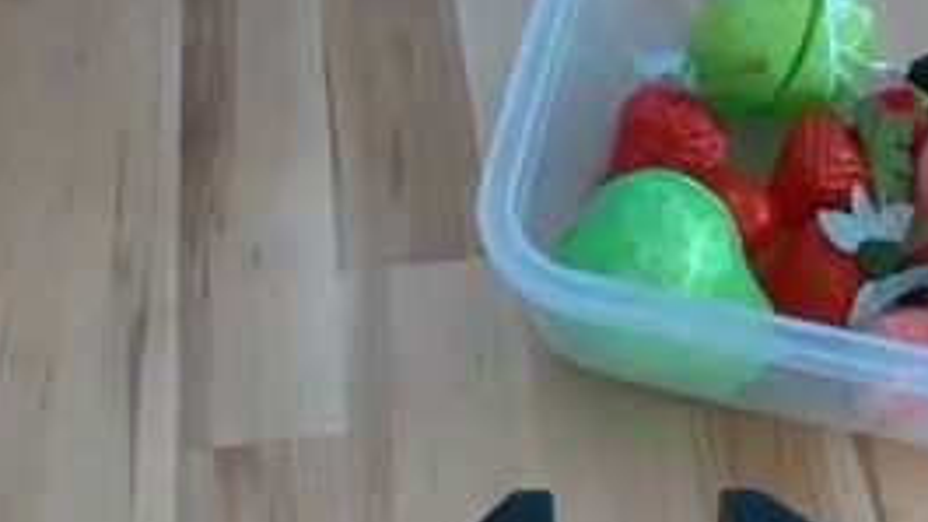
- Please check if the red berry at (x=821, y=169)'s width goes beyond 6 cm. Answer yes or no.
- no
